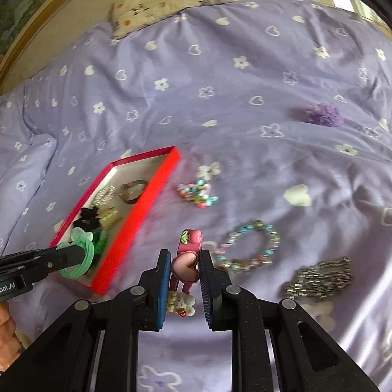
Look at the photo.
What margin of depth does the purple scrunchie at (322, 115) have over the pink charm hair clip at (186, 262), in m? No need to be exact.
about 0.16 m
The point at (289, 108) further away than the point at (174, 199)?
yes
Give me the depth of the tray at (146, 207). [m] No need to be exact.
about 0.27 m
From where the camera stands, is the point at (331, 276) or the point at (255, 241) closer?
the point at (331, 276)
